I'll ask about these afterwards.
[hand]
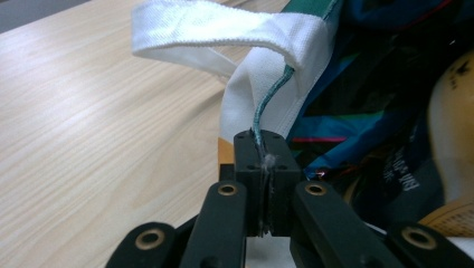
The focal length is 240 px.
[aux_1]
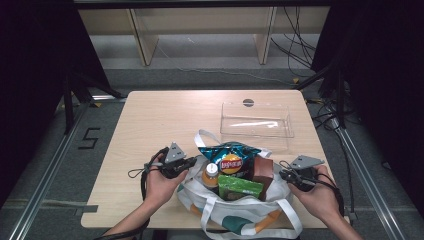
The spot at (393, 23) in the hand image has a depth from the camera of 93 mm.
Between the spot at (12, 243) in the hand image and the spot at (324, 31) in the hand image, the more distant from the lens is the spot at (12, 243) in the hand image.
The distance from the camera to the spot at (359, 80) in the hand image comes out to 111 mm.
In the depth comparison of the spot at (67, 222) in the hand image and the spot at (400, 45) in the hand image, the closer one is the spot at (400, 45) in the hand image.
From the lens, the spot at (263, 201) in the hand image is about 83 mm away.
